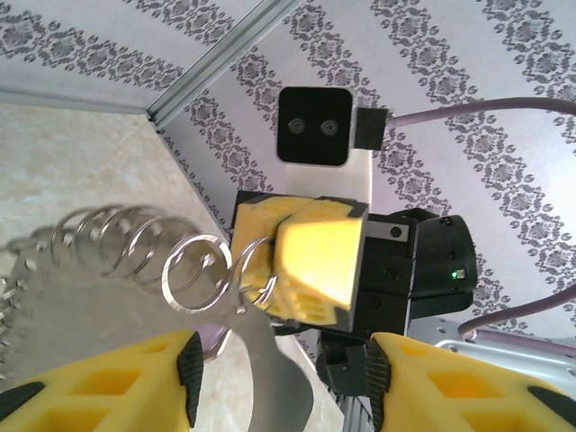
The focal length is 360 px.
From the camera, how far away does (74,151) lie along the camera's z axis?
0.48 meters

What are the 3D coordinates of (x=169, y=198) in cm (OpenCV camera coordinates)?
(-19.2, -3.5, 60.4)

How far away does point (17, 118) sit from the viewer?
1.410 ft

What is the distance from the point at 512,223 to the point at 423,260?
1.594 ft

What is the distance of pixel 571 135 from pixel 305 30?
1.587ft

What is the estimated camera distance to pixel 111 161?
0.53 m

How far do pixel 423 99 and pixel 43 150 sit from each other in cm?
58.8

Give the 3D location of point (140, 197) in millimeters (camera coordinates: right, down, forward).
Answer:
(-217, -33, 543)

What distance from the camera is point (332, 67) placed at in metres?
0.65

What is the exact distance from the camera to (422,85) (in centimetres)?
61.4

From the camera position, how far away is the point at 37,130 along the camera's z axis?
1.459 ft

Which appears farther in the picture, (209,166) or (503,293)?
(209,166)

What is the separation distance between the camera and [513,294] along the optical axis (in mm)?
644

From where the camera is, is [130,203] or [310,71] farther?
[310,71]

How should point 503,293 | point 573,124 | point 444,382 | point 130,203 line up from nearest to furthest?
point 444,382 < point 130,203 < point 573,124 < point 503,293

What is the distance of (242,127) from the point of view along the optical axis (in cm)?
72.4

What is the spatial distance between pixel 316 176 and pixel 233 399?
39.3 centimetres
